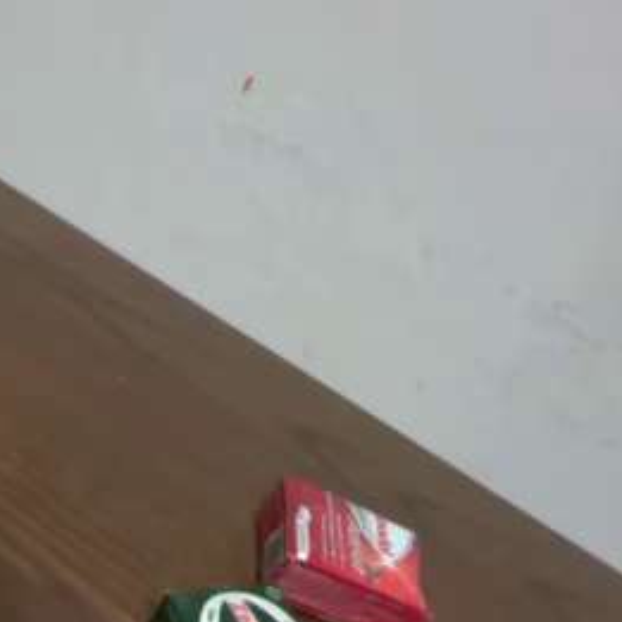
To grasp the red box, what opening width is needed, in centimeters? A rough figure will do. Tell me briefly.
Close to 10 cm.
